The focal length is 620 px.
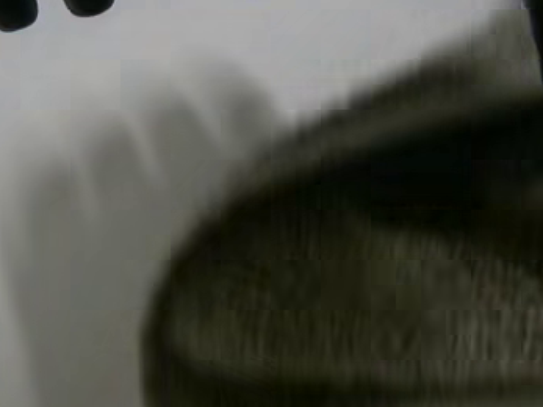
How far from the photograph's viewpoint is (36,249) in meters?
0.248

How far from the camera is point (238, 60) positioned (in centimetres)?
31.1

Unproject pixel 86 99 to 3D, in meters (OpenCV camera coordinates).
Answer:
(-0.093, -0.052, 0.308)

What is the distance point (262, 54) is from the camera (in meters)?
0.311

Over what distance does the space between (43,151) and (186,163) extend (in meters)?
0.072

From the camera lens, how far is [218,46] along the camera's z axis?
32.2 centimetres

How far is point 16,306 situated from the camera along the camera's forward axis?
0.232 m

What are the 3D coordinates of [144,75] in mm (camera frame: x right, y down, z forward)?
(-65, -66, 315)

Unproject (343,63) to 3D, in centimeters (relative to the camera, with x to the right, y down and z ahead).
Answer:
(3.4, -6.7, 29.3)

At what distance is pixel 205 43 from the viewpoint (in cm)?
32.6

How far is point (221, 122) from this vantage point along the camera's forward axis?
0.281m

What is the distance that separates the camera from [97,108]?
30.1cm

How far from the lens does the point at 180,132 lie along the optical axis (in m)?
0.281
